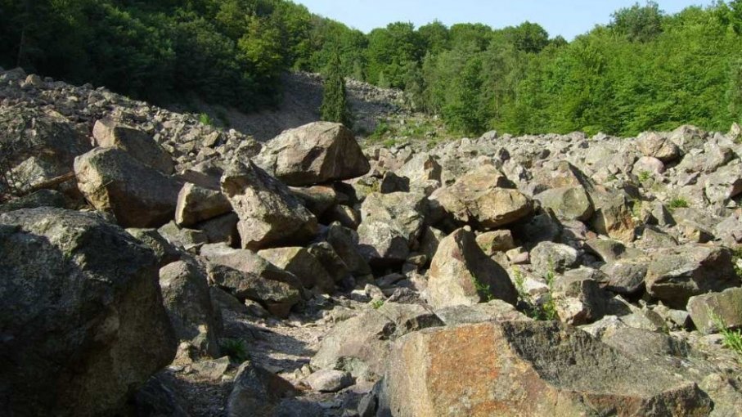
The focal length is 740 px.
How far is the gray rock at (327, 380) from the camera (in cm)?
485.2
